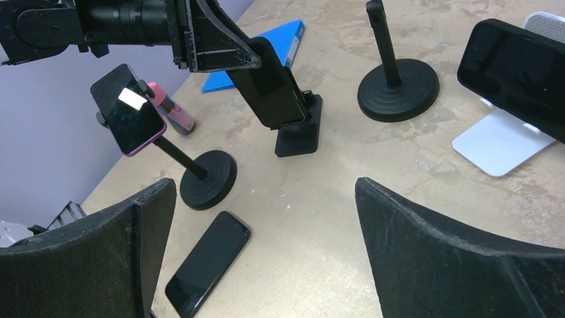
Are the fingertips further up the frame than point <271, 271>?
Yep.

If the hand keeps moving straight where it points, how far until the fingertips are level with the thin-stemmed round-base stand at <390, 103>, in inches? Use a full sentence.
The forward distance from the fingertips along the gripper's pointing direction to the thin-stemmed round-base stand at <390, 103> is 9.5 in.

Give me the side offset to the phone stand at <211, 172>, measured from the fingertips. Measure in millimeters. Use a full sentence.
The lateral offset of the phone stand at <211, 172> from the gripper fingertips is 96 mm left.

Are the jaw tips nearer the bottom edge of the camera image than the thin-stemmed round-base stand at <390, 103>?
Yep.

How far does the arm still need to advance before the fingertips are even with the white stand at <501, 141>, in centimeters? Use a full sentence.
Along where the gripper points, the separation between its tips and the white stand at <501, 141> is 14.1 cm.

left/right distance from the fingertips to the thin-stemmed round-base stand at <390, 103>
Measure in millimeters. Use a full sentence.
The left/right gap between the gripper fingers and the thin-stemmed round-base stand at <390, 103> measures 171 mm right.

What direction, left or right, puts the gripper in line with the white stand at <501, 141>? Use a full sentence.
With the gripper as reference, the white stand at <501, 141> sits to the right.

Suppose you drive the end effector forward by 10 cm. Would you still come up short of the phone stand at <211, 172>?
Yep

